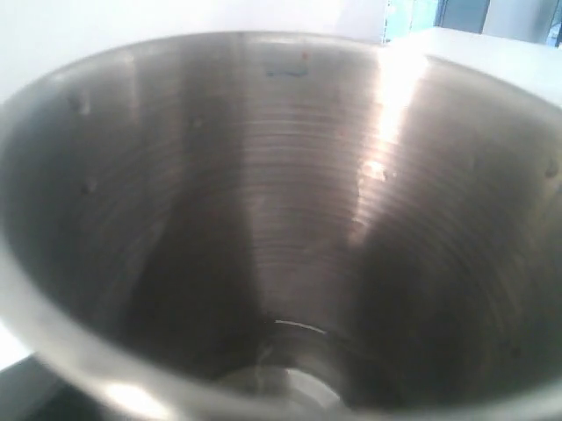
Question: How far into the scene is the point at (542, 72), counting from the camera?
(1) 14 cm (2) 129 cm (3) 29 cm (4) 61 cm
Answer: (4) 61 cm

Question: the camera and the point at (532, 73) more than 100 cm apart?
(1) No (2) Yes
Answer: (1) No

